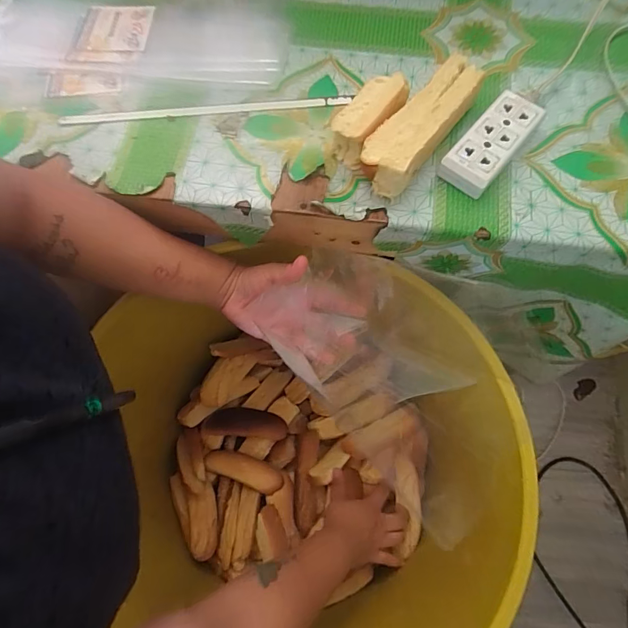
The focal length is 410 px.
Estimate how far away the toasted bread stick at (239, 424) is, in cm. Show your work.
Endpoints: (203, 420), (288, 428)
Real size ≈ 12.9 cm
Size in pixels = √((288 - 203)² + (428 - 420)²) = 85 px
Depth = focal length × real size / size in pixels = 410 × 12.9 / 85 = 62.2 cm
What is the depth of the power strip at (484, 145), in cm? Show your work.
Endpoints: (527, 98), (453, 187)
Real size ≈ 10.2 cm
Size in pixels = √((527 - 453)² + (187 - 98)²) = 116 px
Depth = focal length × real size / size in pixels = 410 × 10.2 / 116 = 36.1 cm
